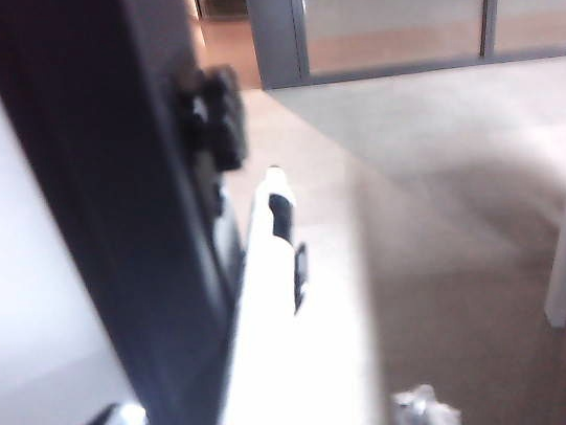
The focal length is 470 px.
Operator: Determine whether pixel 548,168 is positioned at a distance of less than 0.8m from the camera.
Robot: No
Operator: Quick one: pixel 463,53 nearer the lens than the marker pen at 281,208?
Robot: No
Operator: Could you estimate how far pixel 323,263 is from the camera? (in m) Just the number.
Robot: 1.46
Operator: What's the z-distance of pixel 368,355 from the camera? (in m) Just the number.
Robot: 1.17
